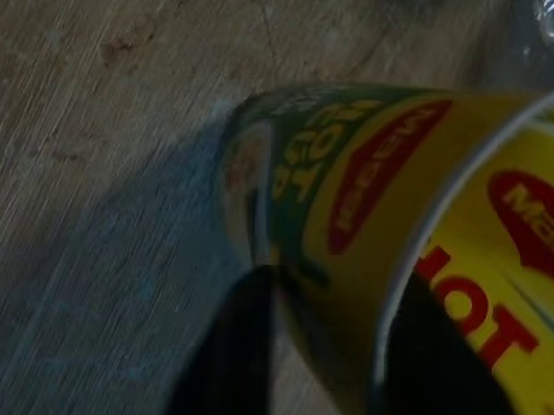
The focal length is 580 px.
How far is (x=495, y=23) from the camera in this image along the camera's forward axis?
266 millimetres

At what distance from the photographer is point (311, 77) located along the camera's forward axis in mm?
223

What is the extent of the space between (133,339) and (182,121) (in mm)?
81

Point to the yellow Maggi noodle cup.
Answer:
(441, 230)

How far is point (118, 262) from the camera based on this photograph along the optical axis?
0.201 metres

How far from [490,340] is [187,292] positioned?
0.381 ft

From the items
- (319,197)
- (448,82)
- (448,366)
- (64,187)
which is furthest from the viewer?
(448,82)

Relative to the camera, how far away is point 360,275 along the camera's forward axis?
8.0 cm

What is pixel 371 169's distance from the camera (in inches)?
3.87

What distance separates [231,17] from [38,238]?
9.9cm

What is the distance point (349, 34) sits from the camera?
22.8 centimetres

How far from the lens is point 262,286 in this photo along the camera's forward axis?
9.1 cm

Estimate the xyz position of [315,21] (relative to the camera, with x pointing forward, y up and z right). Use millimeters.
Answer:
(218, 71, 15)

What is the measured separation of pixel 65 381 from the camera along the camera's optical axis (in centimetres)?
20.2

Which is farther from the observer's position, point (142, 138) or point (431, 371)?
point (142, 138)

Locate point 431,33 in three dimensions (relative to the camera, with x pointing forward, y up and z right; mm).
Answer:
(251, 77, 68)

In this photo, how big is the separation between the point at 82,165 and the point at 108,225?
0.075 feet

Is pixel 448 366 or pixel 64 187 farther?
pixel 64 187
